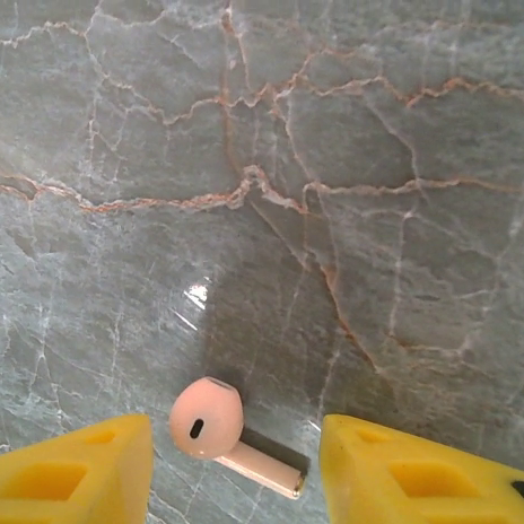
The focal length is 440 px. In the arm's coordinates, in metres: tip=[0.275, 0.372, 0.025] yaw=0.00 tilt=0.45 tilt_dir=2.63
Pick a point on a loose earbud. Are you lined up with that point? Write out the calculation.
Loose earbud: pixel (209, 419)
Spot straight below the gripper: (236, 433)
Error right in the image: about -0.005 m
Error up in the image: about 0.004 m
Image right, in the arm's axes = (cos(yaw), sin(yaw)) = (cos(0.00), sin(0.00)) = (1.000, 0.000)
Image up, in the arm's axes = (-sin(yaw), cos(yaw)) = (0.000, 1.000)
Move = error right * image right + error up * image up = -0.005 * (1.000, 0.000) + 0.004 * (0.000, 1.000) = (-0.005, 0.004) m
Target = tip + move = (0.275, 0.372) + (-0.005, 0.004) = (0.270, 0.376) m
Length of the move = sqrt((-0.005)^2 + 0.004^2) = 0.006 m
Lined up (within 0.02 m)? 0.006 < 0.02, so yes
